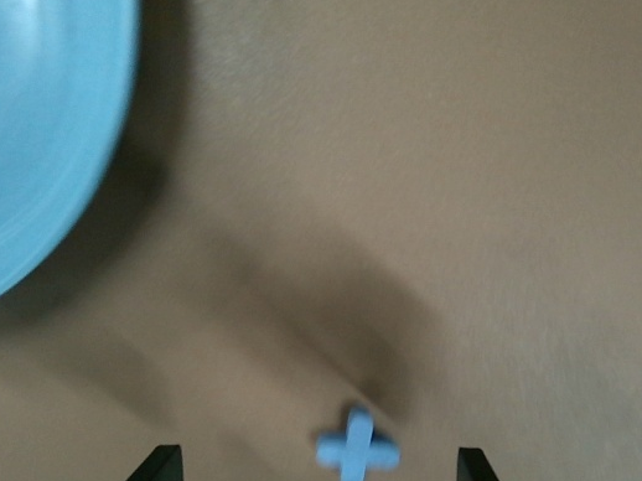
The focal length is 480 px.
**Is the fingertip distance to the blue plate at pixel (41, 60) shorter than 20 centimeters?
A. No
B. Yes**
B. Yes

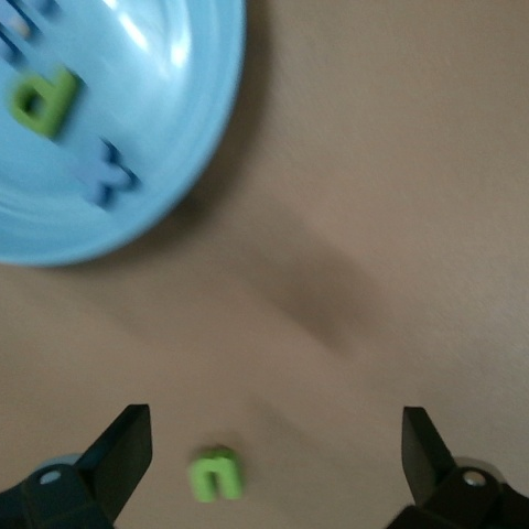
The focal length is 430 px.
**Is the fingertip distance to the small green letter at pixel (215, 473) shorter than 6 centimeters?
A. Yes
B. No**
B. No

